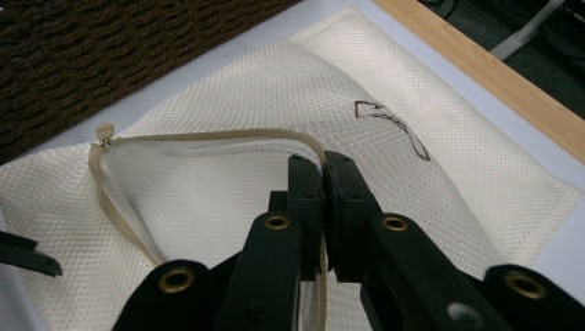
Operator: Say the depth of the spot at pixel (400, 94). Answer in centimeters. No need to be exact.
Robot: approximately 30 centimeters
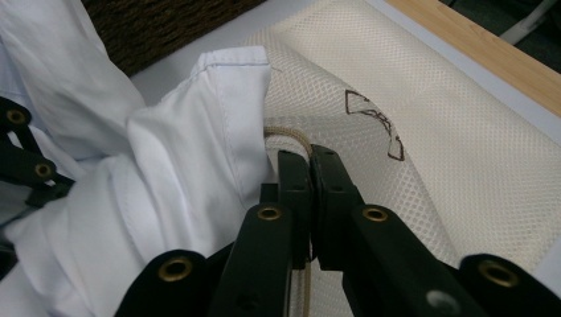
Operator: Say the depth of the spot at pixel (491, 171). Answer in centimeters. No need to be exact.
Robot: approximately 23 centimeters
